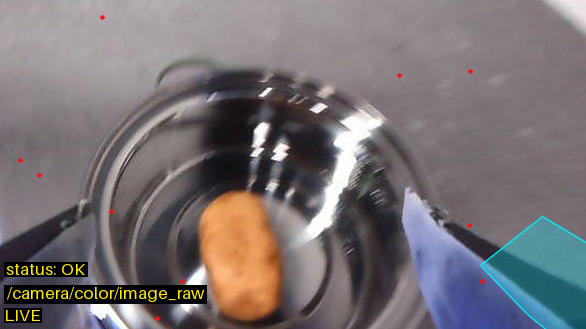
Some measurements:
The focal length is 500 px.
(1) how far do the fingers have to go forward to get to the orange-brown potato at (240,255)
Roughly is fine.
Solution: 208 mm.
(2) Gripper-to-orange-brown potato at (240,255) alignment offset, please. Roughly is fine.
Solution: 10 mm to the left; 166 mm down.
